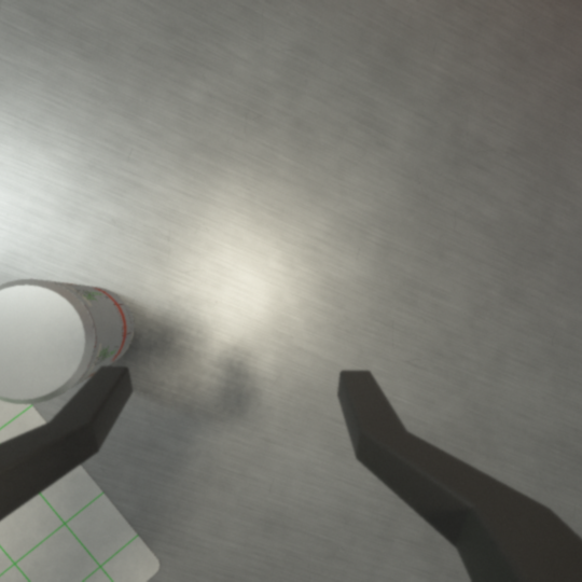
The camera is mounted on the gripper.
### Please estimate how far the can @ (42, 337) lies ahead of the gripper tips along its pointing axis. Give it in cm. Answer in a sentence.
In the pointing direction, the distance still to close between the jaws and the can @ (42, 337) is 7.7 cm.

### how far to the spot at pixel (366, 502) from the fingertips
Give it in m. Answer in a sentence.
The spot at pixel (366, 502) sits 0.314 m from the gripper's fingertips.

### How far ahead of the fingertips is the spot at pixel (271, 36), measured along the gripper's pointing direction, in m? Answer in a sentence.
The forward offset of the spot at pixel (271, 36) from the gripper's fingertips along the gripper's pointing direction is 0.321 m.

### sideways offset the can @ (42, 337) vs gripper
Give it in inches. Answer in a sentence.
Seen from the wrist camera, the can @ (42, 337) is offset from the fingertips by 4.7 in left.

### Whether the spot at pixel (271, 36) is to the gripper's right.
Yes.

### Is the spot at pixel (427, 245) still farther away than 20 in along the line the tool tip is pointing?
No.

